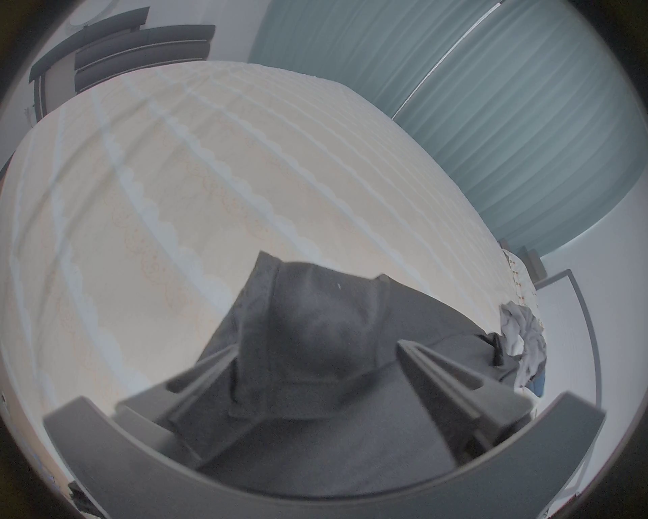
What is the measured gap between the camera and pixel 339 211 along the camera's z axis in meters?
0.185

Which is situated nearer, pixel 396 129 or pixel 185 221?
pixel 185 221

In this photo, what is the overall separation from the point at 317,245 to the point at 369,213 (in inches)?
3.76

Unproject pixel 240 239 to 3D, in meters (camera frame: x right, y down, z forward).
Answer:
(-0.061, -0.015, 0.122)

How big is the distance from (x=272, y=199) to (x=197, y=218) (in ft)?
0.218

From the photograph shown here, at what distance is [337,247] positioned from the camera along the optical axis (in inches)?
6.39

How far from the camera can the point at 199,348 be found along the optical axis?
82 mm

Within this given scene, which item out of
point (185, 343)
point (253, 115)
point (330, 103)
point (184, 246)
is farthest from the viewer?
point (330, 103)

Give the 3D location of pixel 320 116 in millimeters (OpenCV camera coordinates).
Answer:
(-4, -291, 296)

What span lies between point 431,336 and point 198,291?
0.698 ft

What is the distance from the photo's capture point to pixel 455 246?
0.320 m

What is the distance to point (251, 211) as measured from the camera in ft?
0.448

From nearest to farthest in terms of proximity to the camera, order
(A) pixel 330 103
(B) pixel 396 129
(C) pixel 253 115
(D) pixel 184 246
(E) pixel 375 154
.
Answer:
1. (D) pixel 184 246
2. (C) pixel 253 115
3. (E) pixel 375 154
4. (A) pixel 330 103
5. (B) pixel 396 129

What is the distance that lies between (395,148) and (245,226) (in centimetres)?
51.5

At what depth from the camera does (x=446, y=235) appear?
1.039ft

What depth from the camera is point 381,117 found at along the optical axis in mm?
667

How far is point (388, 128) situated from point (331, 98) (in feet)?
0.882

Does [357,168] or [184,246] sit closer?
[184,246]

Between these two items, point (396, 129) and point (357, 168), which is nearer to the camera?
point (357, 168)

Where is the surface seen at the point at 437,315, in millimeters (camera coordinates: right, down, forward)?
(135, 65, 178)

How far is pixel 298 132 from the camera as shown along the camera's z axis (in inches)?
8.90

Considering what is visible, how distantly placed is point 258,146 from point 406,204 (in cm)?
24.5

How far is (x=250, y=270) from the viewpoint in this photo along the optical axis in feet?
0.383
